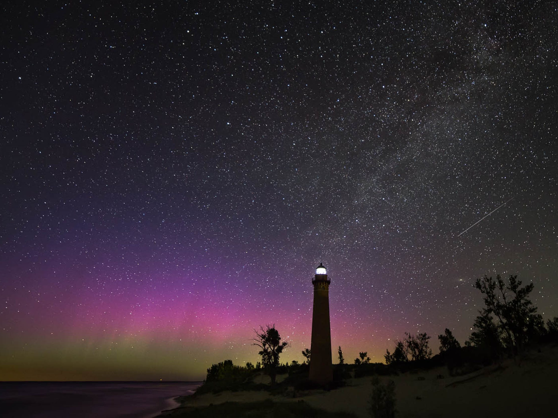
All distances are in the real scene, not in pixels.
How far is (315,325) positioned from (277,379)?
75.0 ft

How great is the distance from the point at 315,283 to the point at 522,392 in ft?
71.7

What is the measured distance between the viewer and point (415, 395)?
19992 millimetres

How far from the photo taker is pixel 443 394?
708 inches

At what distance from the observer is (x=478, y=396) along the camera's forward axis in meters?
15.5

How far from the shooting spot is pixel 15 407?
57.7 metres

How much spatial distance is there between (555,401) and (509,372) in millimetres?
5759

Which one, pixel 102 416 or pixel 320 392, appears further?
pixel 102 416

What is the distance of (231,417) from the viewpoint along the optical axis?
716 inches

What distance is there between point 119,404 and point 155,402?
5419mm

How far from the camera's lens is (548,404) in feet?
39.5

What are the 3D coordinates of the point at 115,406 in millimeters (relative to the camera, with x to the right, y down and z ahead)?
(-23965, 30204, 52982)

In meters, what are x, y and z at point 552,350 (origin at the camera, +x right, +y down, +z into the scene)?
(16.97, 8.95, 18.15)

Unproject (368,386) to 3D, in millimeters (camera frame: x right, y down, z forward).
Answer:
(8014, 15888, 27909)

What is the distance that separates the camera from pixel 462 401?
15.6 meters

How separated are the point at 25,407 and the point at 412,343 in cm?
6099

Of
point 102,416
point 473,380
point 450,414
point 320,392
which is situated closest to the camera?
point 450,414

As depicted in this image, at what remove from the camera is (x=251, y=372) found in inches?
2719

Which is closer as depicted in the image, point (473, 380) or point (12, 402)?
point (473, 380)

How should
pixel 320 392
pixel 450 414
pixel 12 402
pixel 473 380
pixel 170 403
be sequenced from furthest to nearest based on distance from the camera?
pixel 12 402
pixel 170 403
pixel 320 392
pixel 473 380
pixel 450 414

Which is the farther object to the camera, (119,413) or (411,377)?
(119,413)

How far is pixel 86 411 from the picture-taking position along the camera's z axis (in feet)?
149

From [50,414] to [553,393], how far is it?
2097 inches
